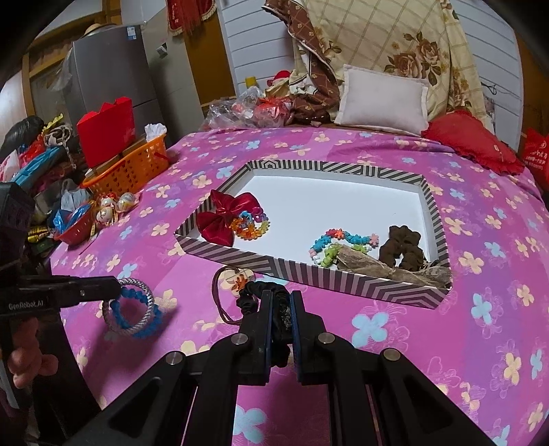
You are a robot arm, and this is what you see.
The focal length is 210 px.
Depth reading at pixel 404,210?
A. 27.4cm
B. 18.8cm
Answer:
A
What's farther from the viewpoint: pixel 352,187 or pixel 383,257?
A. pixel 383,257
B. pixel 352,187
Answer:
B
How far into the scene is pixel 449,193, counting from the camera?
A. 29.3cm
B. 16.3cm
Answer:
A
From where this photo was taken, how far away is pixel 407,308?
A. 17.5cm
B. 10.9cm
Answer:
A
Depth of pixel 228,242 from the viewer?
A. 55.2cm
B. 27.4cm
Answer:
B
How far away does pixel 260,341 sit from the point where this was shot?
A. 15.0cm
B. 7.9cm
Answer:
B
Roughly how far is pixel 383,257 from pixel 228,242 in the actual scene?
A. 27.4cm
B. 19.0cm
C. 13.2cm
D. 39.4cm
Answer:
B
